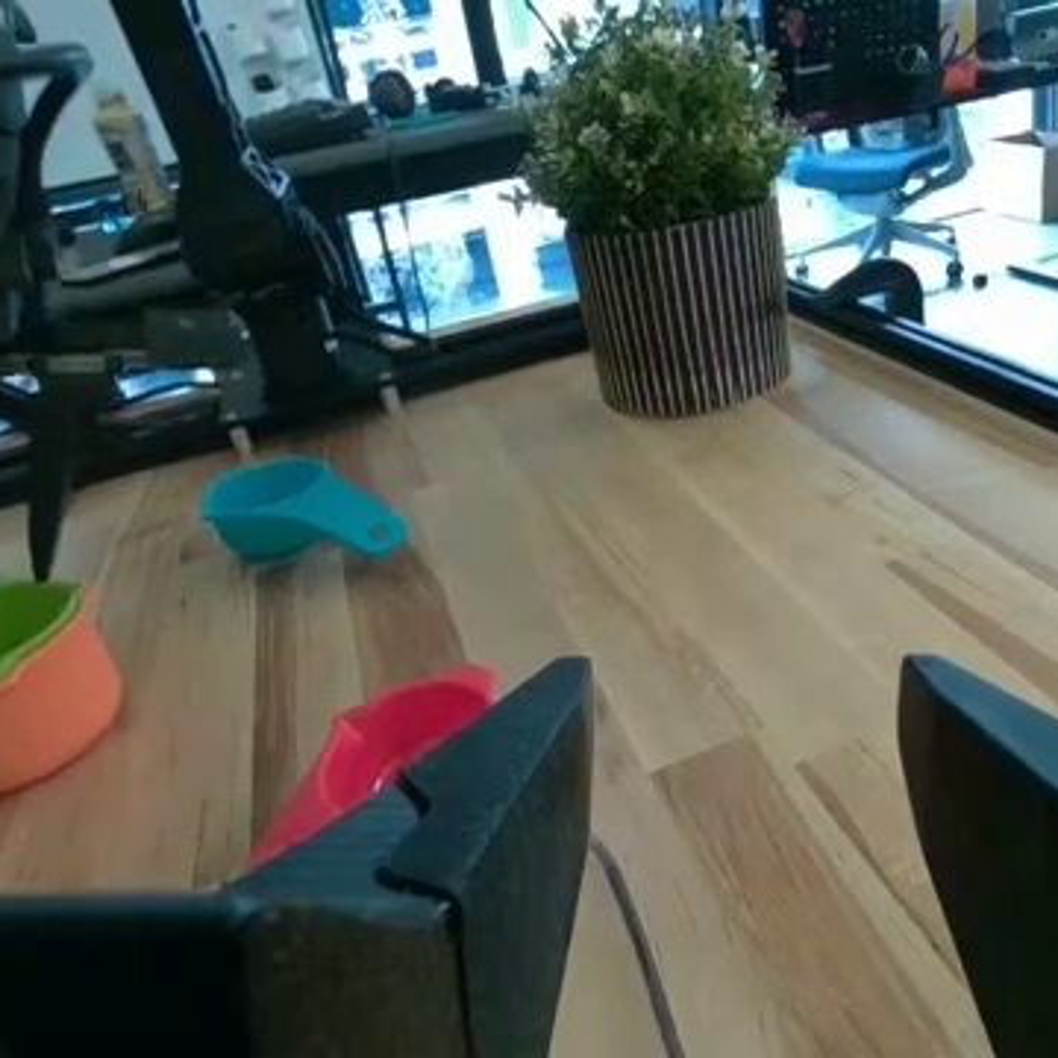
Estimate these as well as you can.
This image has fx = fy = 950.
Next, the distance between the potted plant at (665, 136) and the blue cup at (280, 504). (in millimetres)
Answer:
~283 mm
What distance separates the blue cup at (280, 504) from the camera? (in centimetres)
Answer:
~49.2 cm
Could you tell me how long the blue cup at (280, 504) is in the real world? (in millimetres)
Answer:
~96 mm
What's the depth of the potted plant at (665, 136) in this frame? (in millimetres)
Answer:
~512 mm
